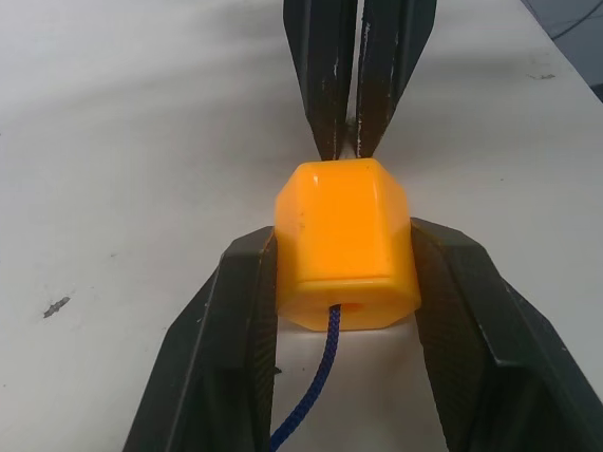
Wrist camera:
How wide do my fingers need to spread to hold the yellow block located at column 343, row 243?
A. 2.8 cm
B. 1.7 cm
A
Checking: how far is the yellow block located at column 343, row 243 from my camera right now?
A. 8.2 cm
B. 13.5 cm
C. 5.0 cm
A
